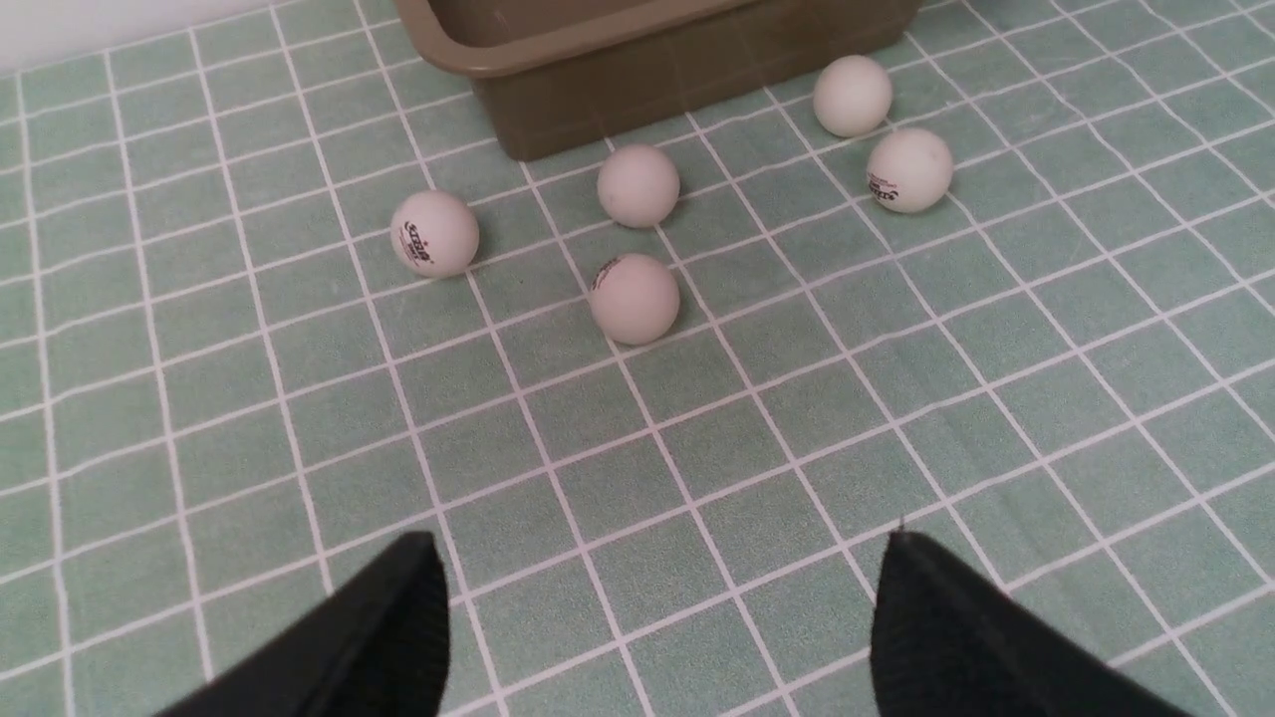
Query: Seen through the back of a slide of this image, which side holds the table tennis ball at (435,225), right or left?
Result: right
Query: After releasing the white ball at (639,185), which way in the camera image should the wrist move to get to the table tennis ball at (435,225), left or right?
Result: left
